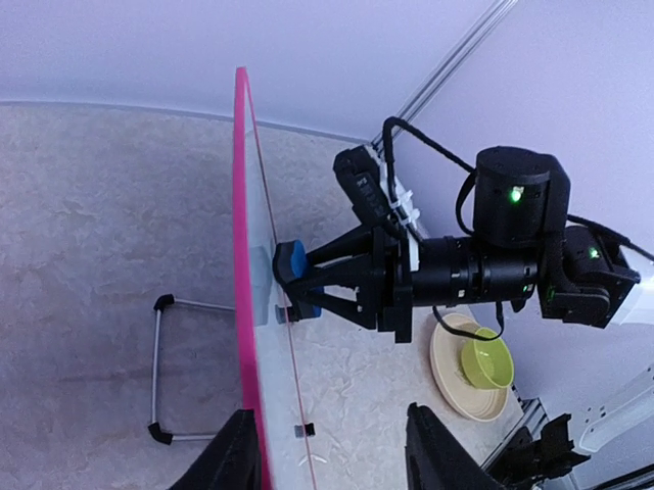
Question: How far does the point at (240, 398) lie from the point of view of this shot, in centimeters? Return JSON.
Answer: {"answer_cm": 35}

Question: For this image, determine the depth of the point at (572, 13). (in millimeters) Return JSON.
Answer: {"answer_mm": 520}

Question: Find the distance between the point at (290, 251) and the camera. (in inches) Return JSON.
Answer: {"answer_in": 12}

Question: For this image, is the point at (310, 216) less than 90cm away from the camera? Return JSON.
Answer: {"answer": true}

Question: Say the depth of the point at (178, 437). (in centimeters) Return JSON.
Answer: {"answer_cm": 29}

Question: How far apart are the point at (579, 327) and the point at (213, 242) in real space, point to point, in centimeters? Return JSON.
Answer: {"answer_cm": 68}

